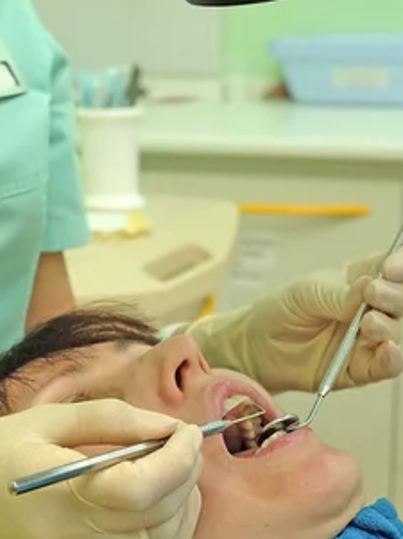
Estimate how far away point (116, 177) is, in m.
1.813
